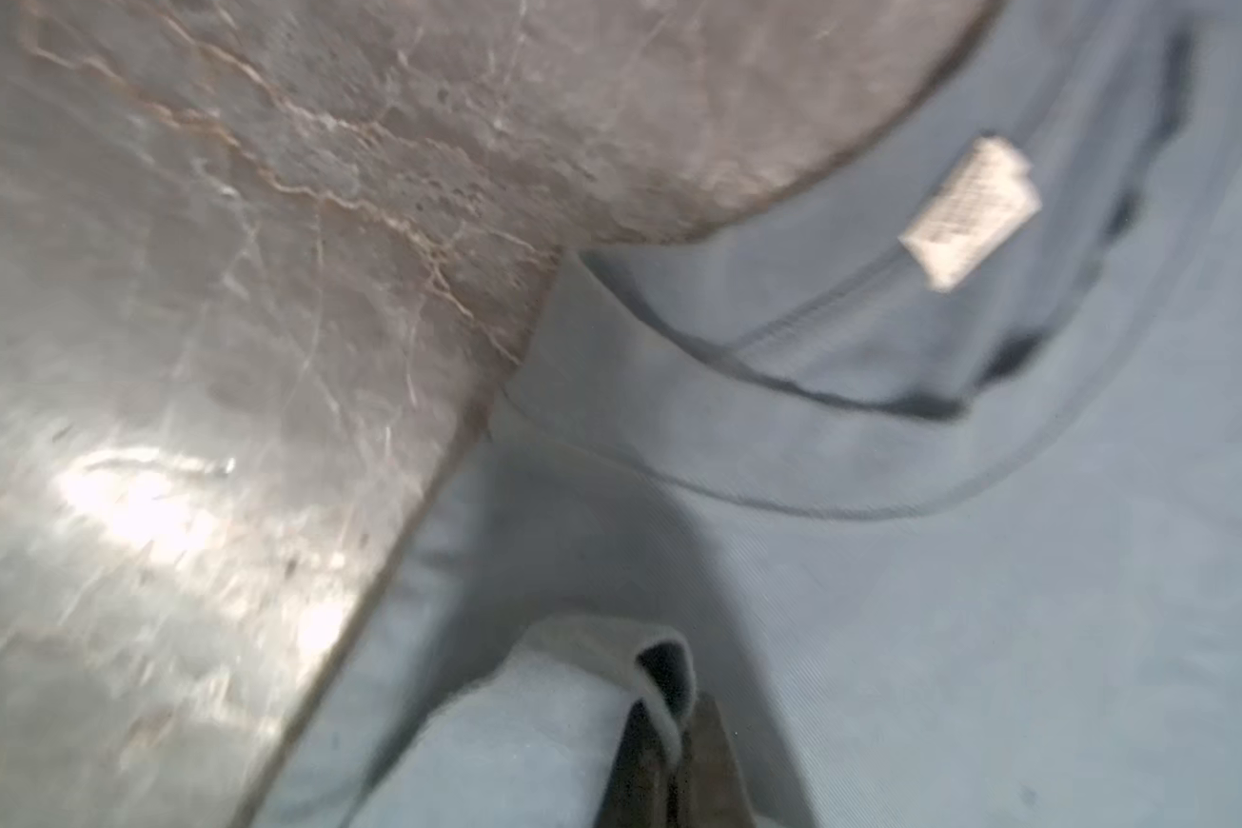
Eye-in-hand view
> Find the blue-grey t-shirt and give the pixel.
(1049, 624)
> Give the pixel coordinates of a dark tabletop.
(149, 496)
